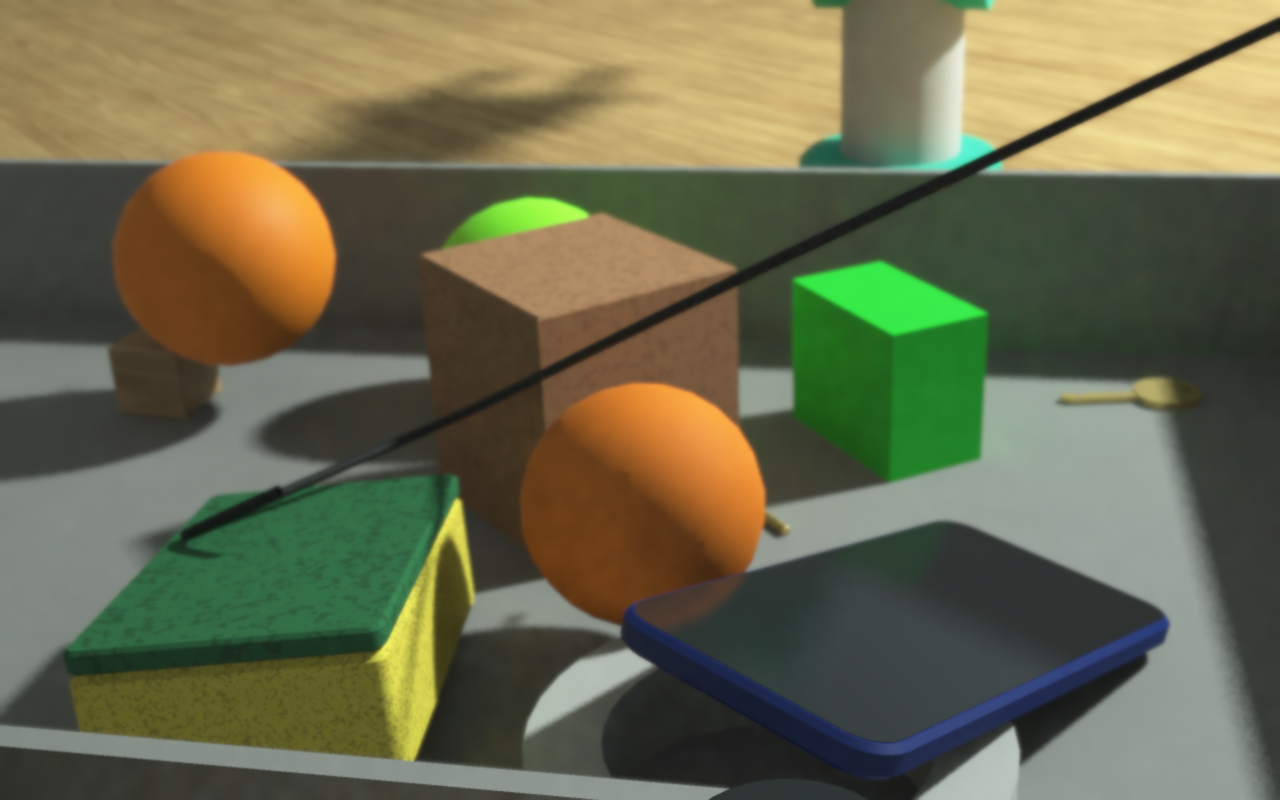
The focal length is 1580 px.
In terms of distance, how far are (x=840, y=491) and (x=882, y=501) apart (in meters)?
0.015

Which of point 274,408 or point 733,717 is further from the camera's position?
point 274,408

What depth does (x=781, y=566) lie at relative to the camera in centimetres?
39.9

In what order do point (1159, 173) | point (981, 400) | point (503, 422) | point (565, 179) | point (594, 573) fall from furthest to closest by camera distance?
point (565, 179) > point (1159, 173) > point (981, 400) > point (503, 422) > point (594, 573)

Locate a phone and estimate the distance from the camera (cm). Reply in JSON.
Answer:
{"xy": [894, 642], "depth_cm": 36.6}

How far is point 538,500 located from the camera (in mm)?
403

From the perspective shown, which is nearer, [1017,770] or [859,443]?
[1017,770]

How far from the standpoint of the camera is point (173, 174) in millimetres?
559

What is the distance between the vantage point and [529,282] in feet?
1.559

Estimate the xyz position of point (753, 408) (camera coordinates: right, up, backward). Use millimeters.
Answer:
(42, -3, -589)

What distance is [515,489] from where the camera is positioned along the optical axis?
0.488 m

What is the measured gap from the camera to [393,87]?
3.787 feet

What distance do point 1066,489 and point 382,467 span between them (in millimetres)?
233

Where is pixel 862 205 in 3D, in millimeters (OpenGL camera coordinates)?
(87, 76, -620)

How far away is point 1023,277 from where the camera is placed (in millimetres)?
619

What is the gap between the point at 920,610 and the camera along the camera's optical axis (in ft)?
1.278

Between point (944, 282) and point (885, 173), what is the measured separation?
50 mm

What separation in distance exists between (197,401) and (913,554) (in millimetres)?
305
